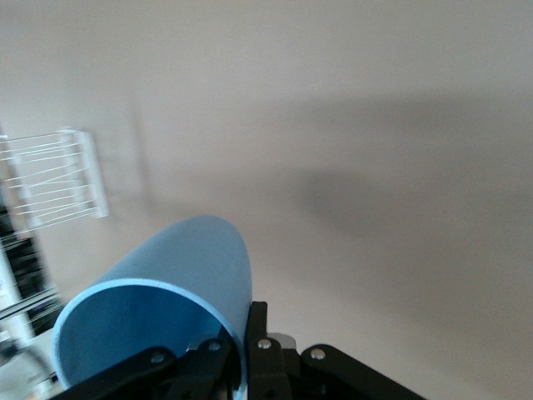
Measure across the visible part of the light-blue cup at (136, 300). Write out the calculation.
Actual size ≈ 6.7 cm
Opposite edges: (75, 297), (248, 308)
Size in pixels = √((248 - 75)² + (308 - 297)²) = 173 px
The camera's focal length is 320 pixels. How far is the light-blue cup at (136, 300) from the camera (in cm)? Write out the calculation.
Distance = focal length × actual size / size in pixels = 320 × 6.7 / 173 = 12.4 cm
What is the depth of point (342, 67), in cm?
37.2
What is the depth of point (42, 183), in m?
1.03
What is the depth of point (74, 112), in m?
0.82
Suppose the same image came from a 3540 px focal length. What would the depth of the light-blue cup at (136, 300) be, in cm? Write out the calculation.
Distance = focal length × actual size / size in pixels = 3540 × 6.7 / 173 = 137.1 cm
